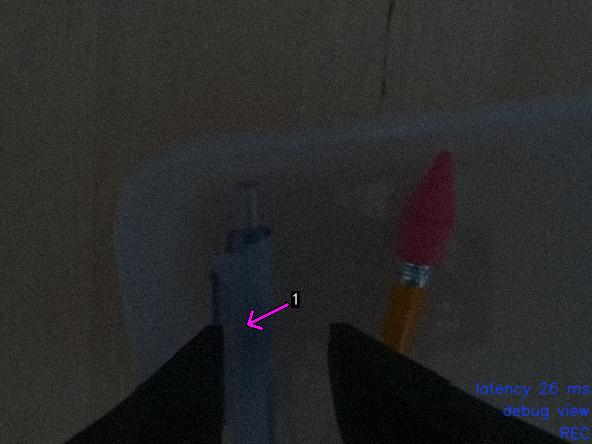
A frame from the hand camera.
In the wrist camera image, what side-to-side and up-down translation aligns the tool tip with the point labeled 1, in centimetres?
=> left: 0.7cm / up: 0.1cm
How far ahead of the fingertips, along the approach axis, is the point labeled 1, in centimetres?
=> 1.2cm
